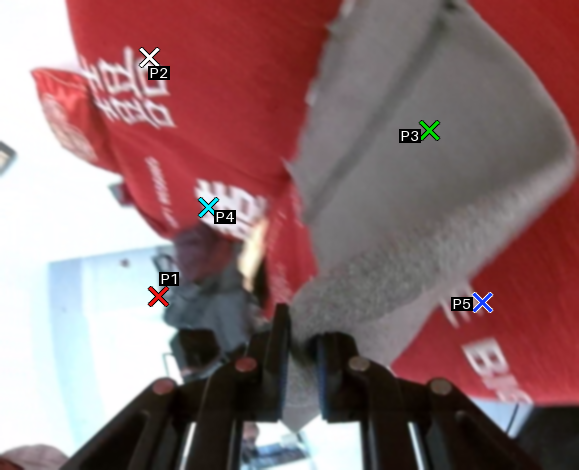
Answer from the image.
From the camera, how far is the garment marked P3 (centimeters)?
The estimated depth of the garment marked P3 from the camera is 19.3 centimetres.
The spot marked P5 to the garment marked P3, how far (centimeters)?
As the crow flies, the spot marked P5 to the garment marked P3 is 14.6 centimetres.
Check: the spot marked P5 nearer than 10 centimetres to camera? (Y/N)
N
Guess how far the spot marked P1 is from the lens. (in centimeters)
Along the camera's viewing axis, the spot marked P1 is 283.0 centimetres out.
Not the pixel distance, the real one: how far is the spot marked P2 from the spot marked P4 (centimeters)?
distance from the spot marked P2 to the spot marked P4 is roughly 61.4 centimetres
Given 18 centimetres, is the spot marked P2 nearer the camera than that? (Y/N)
N
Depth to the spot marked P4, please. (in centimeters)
In camera coordinates, the spot marked P4 has a depth of 93.8 centimetres.
